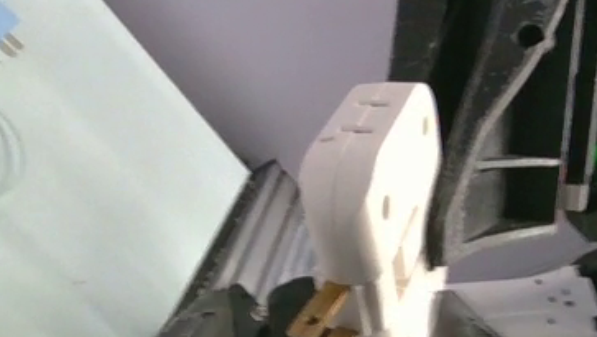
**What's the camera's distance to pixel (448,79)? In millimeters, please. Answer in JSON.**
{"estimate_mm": 215}

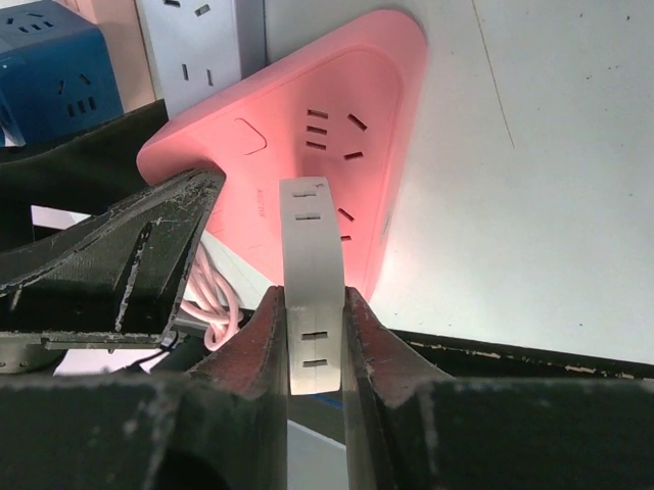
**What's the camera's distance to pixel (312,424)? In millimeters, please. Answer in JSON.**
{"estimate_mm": 436}

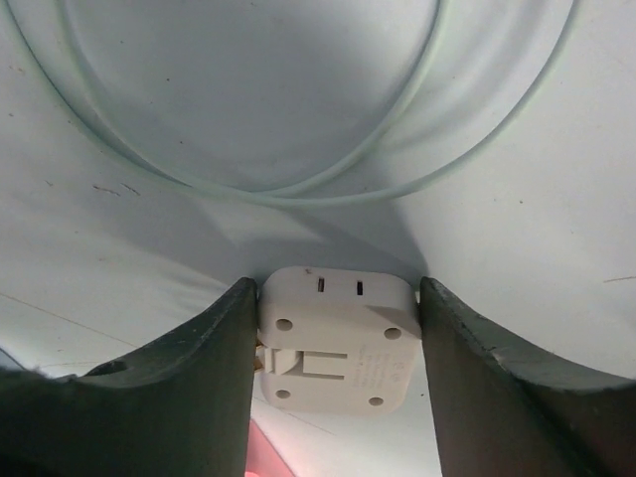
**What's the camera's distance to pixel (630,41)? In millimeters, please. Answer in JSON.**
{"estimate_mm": 98}

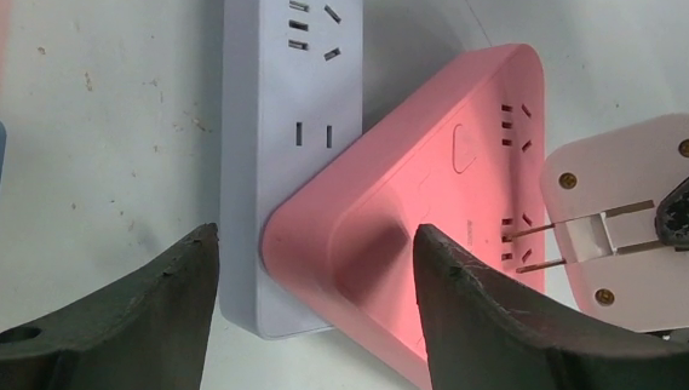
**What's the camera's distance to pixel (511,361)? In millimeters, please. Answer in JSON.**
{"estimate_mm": 75}

